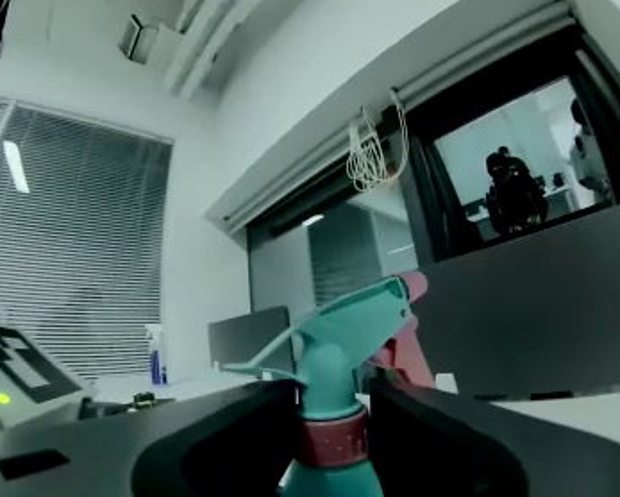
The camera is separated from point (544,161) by 0.78 metres.
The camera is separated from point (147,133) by 1.71 metres.
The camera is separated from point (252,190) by 1.57 metres.
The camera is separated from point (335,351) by 0.10 metres.
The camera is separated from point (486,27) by 0.63 metres.
